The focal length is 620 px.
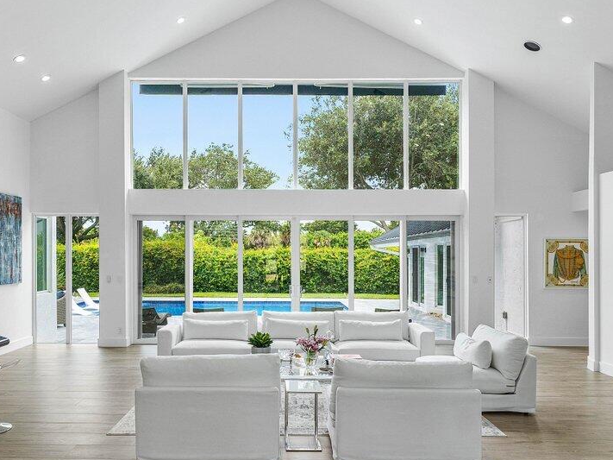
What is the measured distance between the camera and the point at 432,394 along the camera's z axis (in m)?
4.31

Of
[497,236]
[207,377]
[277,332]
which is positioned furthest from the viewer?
[497,236]

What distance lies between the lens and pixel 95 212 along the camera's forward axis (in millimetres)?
10237

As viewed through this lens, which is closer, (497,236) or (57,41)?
(57,41)

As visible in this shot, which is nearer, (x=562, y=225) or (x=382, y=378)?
(x=382, y=378)

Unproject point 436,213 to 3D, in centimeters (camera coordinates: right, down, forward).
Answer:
(210, -26, 1025)

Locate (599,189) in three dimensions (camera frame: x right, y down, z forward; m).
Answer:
(3.82, -0.52, 8.36)

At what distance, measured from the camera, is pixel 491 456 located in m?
4.67

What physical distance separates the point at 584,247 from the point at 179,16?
7.30 metres

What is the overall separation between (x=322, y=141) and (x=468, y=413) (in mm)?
6794

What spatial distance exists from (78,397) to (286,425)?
2.63 m

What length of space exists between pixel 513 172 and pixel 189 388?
7729 mm

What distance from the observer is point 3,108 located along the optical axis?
9324 millimetres

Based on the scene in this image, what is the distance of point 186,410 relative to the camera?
14.0 feet

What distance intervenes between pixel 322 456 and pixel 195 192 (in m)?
6.31

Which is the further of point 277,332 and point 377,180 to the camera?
point 377,180

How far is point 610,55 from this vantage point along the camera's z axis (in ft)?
26.0

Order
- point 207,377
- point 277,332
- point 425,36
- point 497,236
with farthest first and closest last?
point 497,236 → point 425,36 → point 277,332 → point 207,377

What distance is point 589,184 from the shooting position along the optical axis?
351 inches

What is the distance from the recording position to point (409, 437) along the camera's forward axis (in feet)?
14.1

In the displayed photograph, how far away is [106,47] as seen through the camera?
8.80 metres

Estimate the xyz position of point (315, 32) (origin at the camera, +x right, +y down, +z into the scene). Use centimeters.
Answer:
(13, -316, 1015)

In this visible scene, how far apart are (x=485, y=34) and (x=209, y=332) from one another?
214 inches
